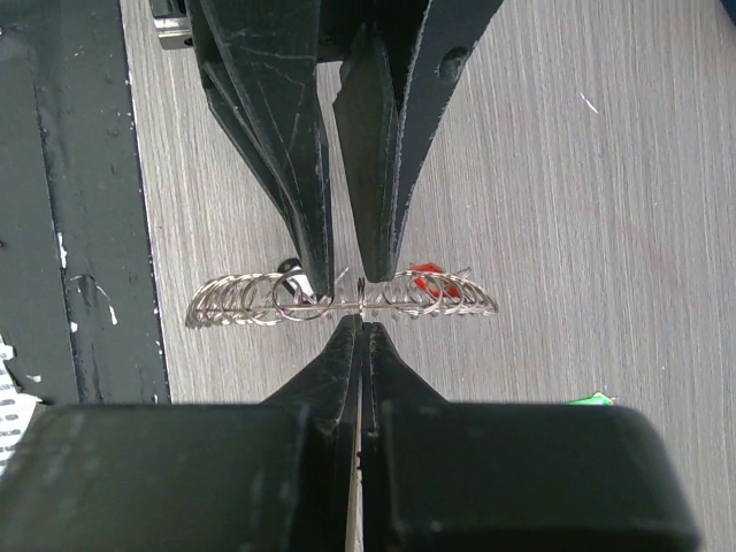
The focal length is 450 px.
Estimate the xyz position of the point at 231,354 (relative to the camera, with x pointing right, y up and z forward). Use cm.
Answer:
(-10.5, -6.0, 34.3)

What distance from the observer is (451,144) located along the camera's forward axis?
369 millimetres

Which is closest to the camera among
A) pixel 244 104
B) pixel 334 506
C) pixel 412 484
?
pixel 412 484

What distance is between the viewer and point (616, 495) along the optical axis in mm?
30

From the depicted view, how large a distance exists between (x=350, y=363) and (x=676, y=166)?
0.443m

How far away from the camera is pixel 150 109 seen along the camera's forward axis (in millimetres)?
323

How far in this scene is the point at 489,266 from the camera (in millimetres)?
381

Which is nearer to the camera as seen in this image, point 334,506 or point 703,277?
point 334,506

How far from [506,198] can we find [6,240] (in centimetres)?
37.6

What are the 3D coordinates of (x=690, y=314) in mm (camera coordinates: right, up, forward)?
(305, -37, 424)

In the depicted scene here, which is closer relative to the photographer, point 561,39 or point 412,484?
point 412,484

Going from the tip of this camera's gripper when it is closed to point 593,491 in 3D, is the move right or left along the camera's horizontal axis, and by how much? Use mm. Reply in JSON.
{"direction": "right", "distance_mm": 18}

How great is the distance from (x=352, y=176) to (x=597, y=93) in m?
0.340

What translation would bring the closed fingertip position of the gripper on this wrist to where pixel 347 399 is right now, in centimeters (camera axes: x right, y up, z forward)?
(-0.1, -0.4, -6.8)

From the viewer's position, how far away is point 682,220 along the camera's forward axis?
1.369ft

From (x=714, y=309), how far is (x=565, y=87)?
0.258 m

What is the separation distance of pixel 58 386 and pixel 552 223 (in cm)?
40.8

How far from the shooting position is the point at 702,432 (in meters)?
0.432

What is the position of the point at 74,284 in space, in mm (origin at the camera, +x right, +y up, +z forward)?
(-211, -7, 318)

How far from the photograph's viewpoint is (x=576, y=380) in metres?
0.403

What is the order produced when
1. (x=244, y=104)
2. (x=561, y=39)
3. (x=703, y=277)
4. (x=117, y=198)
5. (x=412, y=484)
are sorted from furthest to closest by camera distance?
(x=703, y=277) > (x=561, y=39) > (x=117, y=198) > (x=244, y=104) > (x=412, y=484)

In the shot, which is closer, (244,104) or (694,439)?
(244,104)

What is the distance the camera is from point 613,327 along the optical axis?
408 mm

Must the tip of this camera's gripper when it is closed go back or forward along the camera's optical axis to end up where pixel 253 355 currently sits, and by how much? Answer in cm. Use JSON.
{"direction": "forward", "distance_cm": 19.6}

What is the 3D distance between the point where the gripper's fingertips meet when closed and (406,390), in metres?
0.064

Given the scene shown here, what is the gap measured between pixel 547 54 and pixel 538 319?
228 mm

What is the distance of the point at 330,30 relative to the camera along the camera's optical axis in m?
0.131
